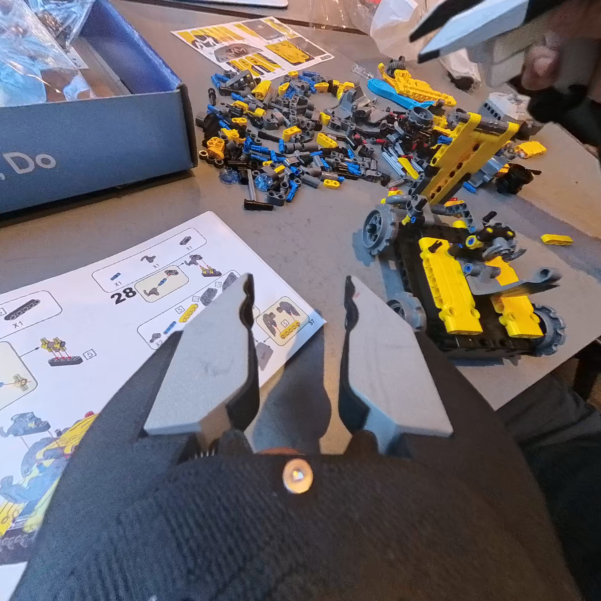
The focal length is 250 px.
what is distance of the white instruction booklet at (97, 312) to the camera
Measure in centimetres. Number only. 14.2
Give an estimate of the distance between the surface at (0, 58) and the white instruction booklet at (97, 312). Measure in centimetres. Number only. 18.3
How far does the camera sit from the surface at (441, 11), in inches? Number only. 8.0
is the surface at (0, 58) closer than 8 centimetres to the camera No
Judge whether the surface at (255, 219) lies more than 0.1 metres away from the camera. Yes
